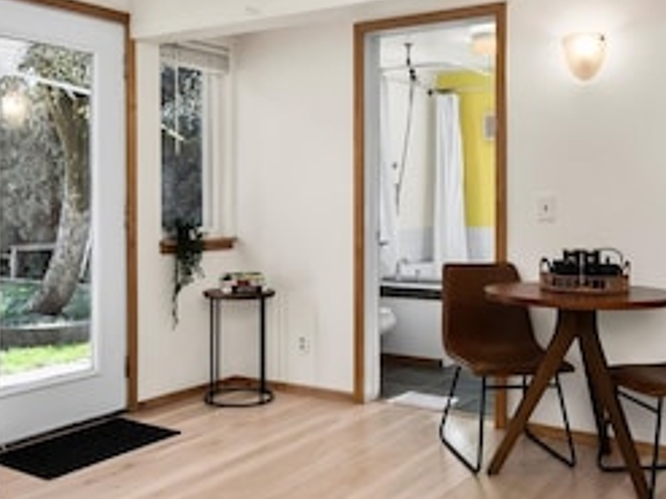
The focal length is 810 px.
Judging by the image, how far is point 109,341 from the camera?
14.1 ft

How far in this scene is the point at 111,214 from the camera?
4.27 metres

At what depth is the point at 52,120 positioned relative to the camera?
13.1ft

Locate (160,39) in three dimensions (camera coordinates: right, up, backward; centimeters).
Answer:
(-95, 116, -434)

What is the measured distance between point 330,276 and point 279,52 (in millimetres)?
1401

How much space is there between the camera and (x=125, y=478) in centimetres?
342

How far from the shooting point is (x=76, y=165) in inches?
163

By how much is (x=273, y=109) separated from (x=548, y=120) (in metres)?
1.76

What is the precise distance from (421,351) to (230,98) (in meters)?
2.20

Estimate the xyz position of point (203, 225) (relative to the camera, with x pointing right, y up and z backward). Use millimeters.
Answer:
(-800, 162, -4967)

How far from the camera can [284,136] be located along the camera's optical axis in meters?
4.87

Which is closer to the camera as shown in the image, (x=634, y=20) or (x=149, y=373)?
(x=634, y=20)

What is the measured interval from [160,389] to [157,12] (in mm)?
2084

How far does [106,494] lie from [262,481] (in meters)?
0.62

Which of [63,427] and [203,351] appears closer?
[63,427]

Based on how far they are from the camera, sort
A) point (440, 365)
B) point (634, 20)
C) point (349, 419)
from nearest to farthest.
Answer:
point (634, 20) < point (349, 419) < point (440, 365)

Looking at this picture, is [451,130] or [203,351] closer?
[203,351]

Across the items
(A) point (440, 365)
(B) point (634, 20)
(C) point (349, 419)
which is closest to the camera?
(B) point (634, 20)

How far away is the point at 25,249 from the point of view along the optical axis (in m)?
3.91

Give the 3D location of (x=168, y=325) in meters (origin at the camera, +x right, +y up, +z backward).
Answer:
(-0.94, -0.42, -4.63)

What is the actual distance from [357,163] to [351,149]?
9cm

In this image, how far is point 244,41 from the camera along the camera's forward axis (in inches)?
197

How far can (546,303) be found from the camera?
314 centimetres
